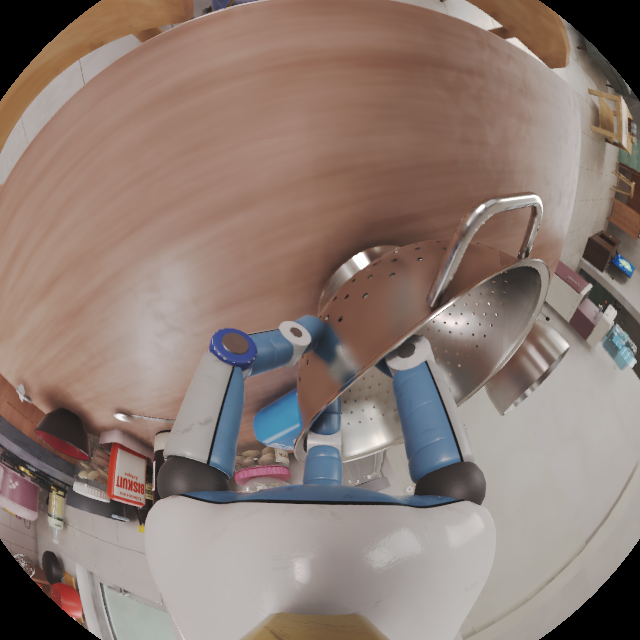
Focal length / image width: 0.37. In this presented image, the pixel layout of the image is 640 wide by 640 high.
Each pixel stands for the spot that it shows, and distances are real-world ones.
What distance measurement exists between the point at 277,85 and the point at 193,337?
0.239 meters

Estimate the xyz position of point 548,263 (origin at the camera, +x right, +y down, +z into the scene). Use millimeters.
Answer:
(489, -121, 318)

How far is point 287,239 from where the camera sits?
0.604 ft

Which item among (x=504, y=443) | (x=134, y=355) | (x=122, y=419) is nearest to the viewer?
(x=134, y=355)

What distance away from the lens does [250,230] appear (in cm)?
17.0

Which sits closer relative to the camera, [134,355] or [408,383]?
[408,383]

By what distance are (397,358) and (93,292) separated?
0.261 meters

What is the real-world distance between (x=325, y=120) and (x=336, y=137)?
0.053 feet

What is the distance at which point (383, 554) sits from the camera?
0.017 metres

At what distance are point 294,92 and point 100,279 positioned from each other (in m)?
0.226

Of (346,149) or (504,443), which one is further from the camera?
(504,443)

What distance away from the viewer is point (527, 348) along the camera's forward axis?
0.908ft

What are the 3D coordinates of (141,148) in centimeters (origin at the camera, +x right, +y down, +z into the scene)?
(-12.8, -12.3, 10.0)

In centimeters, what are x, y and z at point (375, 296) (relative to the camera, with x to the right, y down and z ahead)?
(2.6, -1.1, 10.5)

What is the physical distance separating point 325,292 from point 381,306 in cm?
11.5

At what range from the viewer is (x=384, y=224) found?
0.196 metres

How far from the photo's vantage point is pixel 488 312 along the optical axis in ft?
0.664

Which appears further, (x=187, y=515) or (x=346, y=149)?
(x=346, y=149)

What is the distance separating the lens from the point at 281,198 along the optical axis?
0.526ft

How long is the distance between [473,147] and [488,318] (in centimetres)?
18.3

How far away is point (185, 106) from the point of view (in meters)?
0.092

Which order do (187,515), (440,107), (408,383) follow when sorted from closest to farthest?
(187,515)
(408,383)
(440,107)

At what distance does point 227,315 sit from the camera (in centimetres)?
21.5
